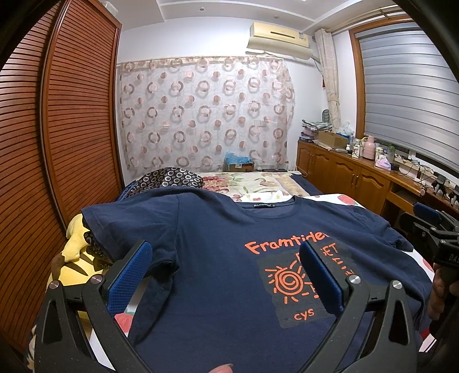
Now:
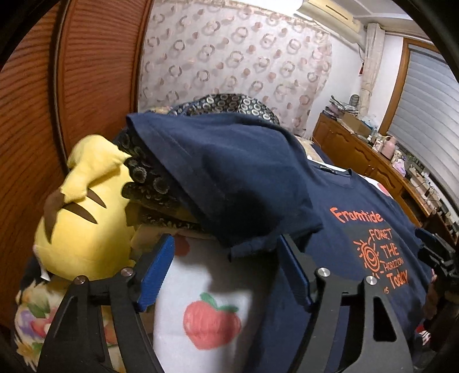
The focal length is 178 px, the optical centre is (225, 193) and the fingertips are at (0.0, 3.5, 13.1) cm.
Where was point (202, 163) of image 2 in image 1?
[109, 232]
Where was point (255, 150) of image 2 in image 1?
[142, 218]
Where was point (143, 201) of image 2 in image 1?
[95, 255]
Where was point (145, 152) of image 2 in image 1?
[89, 229]
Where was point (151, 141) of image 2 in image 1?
[90, 223]
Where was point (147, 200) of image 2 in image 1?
[96, 254]
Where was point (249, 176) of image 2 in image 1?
[130, 236]
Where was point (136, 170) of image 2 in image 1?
[87, 238]
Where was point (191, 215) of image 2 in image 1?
[110, 260]
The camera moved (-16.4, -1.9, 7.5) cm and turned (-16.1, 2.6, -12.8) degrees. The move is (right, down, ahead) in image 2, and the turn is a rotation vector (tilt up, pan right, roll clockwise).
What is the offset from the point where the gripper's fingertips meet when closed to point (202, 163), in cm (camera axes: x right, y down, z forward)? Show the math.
Same point in image 1: (109, 232)
Lens distortion: too large to triangulate
Estimated depth ~ 13.6 cm
Right of the camera = (x - centre x) * depth / focal length = (202 - 225) * 13.6 / 178 = -1.8 cm
Down from the camera = (y - centre y) * depth / focal length = (163 - 193) * 13.6 / 178 = -2.3 cm
Offset = (right, down, depth) - fingertips = (-1.8, -2.3, 13.6) - (0.0, 3.5, 13.1) = (-1.8, -5.8, 0.5) cm
Would the fingertips close on that exact spot? no
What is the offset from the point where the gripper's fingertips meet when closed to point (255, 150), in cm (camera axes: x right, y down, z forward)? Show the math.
Same point in image 1: (142, 218)
Lens distortion: too large to triangulate
Estimated depth ~ 16.5 cm
Right of the camera ~ 2.9 cm
Down from the camera ~ -4.1 cm
Offset = (right, down, depth) - fingertips = (2.9, -4.1, 16.5) - (0.0, 3.5, 13.1) = (2.9, -7.6, 3.4) cm
Would the fingertips close on that exact spot? no
